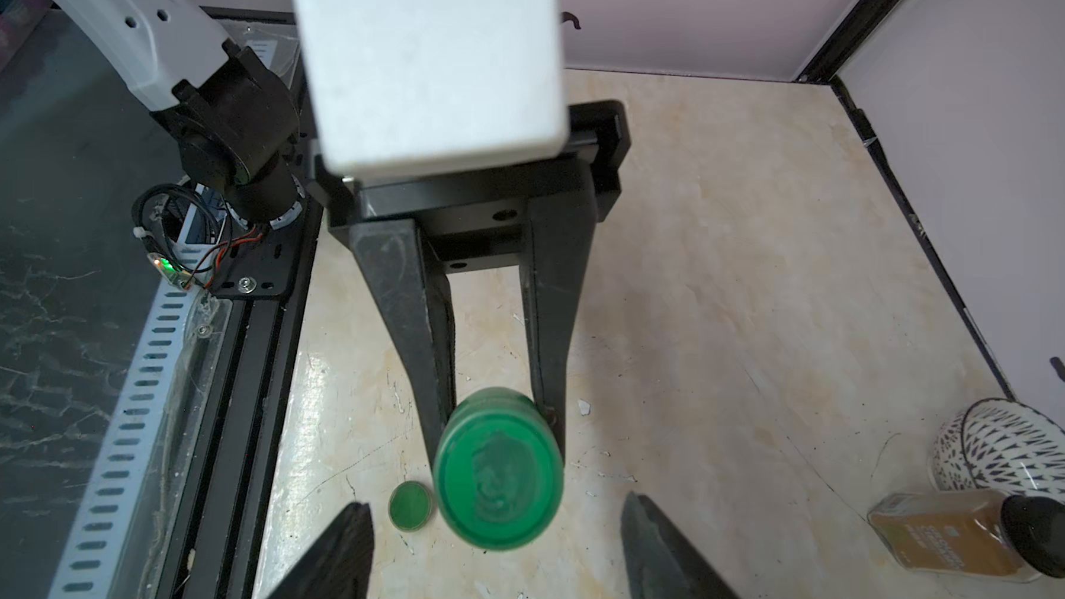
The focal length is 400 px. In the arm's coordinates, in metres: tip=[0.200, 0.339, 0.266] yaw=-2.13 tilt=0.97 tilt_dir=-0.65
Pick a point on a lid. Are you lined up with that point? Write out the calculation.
Lid: pixel (498, 480)
Going straight down, the gripper lands at: (497, 521)
Offset right in the image ≈ 0.000 m
Offset up in the image ≈ 0.008 m
Image right, in the arm's axes = (cos(yaw), sin(yaw)) = (cos(-2.13), sin(-2.13)) = (-0.531, -0.848)
Image up, in the arm's axes = (-sin(yaw), cos(yaw)) = (0.848, -0.531)
Move = offset right × image right + offset up × image up = 0.000 × (-0.531, -0.848) + 0.008 × (0.848, -0.531) = (0.007, -0.004) m
Goal = tip + move = (0.200, 0.339) + (0.007, -0.004) = (0.207, 0.335) m
Length of the move = √(0.007² + (-0.004)²) = 0.008 m
Lined up (within 0.02 m)? 0.008 < 0.02, so yes
